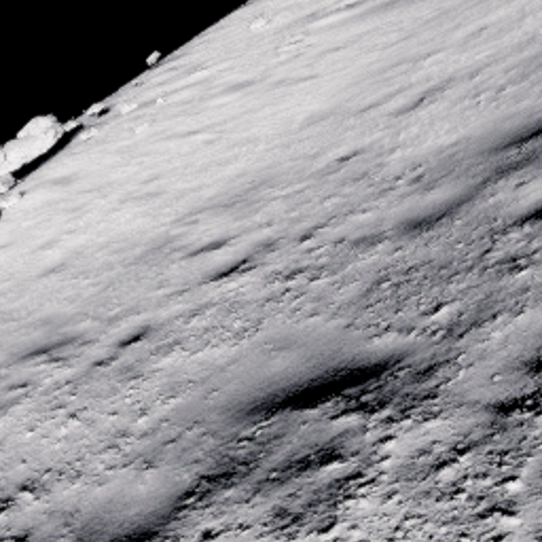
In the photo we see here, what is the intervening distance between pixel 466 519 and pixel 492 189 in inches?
154

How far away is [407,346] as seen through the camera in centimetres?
467

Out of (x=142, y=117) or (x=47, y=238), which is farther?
(x=142, y=117)

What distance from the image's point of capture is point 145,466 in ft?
15.5

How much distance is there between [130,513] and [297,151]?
7353 mm

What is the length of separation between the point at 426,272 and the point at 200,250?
3623 mm

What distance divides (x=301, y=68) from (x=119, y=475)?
11798 mm

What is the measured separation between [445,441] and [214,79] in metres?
14.5

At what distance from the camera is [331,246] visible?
704 cm

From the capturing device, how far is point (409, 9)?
51.5 feet

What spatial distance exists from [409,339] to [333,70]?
10313 millimetres

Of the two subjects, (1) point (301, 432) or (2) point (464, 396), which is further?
(1) point (301, 432)

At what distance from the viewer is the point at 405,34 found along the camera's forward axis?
14.2m

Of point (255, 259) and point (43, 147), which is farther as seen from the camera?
point (43, 147)

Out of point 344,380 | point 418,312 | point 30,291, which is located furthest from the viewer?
point 30,291

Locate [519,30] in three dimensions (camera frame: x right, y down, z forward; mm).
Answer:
(3501, -3542, 10887)

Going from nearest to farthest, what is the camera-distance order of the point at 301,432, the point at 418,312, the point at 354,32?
the point at 301,432, the point at 418,312, the point at 354,32

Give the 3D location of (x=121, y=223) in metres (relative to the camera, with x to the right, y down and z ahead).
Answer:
(-2.51, -0.79, 10.94)

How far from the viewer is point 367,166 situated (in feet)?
28.8

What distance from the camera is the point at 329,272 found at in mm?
6505

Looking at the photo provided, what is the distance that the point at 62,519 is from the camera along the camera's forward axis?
457 cm

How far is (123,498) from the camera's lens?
14.7 feet

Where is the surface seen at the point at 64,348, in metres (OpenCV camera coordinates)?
(-2.34, 0.87, 7.33)
